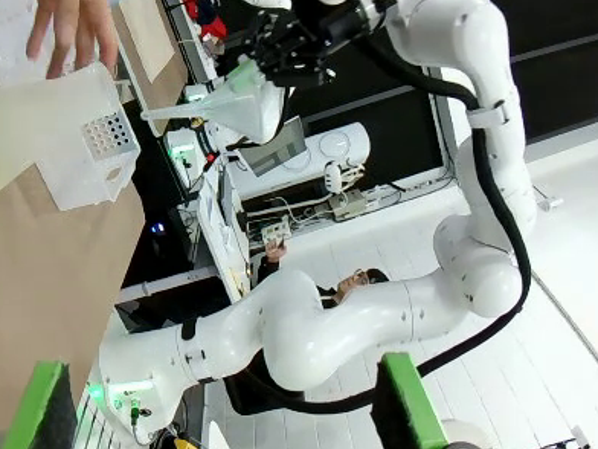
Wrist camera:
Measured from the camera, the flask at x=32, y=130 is 426 millimeters away.
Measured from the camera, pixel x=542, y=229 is 4087 millimeters away.
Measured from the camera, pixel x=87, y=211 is 729 millimeters away.
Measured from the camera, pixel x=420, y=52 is 681 millimeters away.
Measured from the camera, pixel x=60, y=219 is 641 millimeters away.
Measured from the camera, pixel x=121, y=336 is 928 millimeters away.
